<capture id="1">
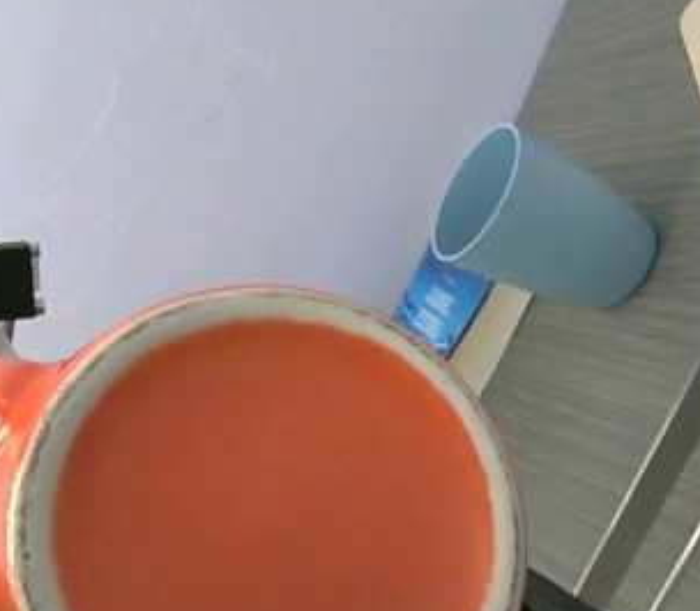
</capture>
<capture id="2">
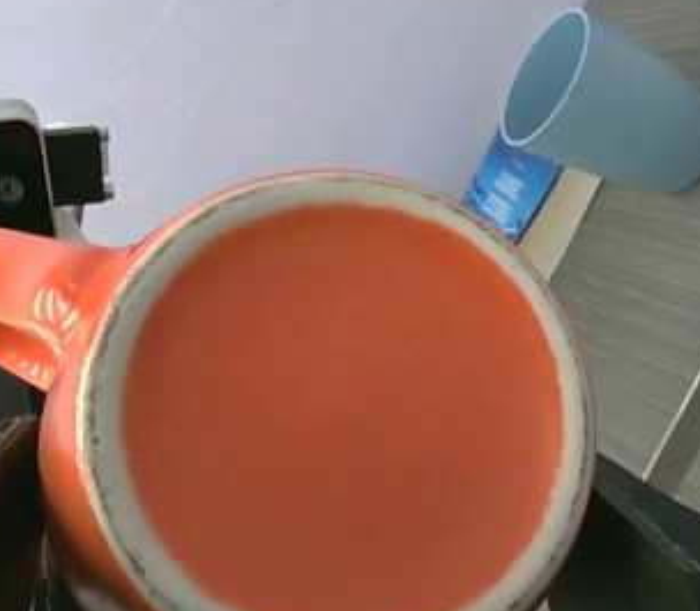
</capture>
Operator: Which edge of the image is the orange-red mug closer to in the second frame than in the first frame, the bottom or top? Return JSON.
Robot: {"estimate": "top"}
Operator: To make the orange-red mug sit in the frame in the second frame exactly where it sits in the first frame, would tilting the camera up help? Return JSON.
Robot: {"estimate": "yes"}
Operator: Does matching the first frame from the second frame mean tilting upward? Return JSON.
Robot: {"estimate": "yes"}
